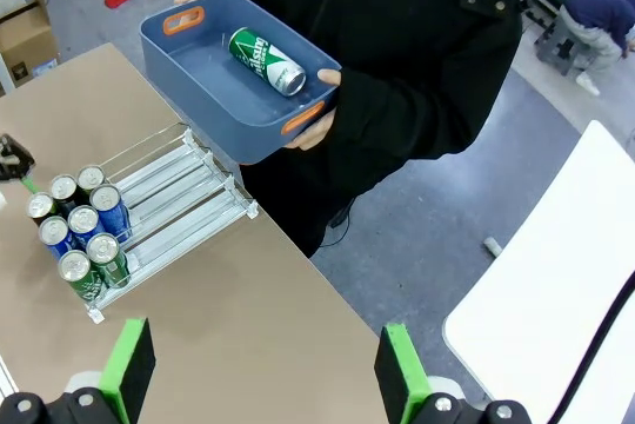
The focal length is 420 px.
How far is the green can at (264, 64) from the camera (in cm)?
65.6
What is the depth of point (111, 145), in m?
0.896
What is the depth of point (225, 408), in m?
0.666
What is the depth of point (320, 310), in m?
0.767
